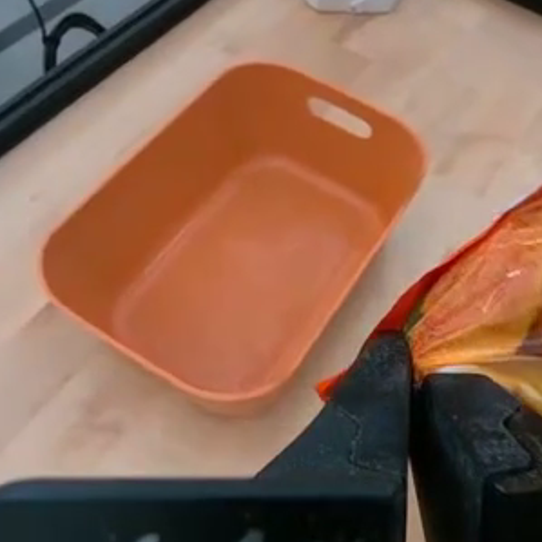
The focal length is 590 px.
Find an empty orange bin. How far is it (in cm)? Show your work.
Pixel: (238, 231)
Endpoints: (134, 358), (325, 84)
Size in pixels = sqrt((325 - 134)**2 + (358 - 84)**2) = 334 px
Physical size ~ 20.4 cm
Distance from the camera = focal length * physical size / size in pixels = 590 * 20.4 / 334 = 36.0 cm
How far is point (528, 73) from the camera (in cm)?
51.2
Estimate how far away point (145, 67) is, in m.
0.471
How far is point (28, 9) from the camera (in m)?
1.735
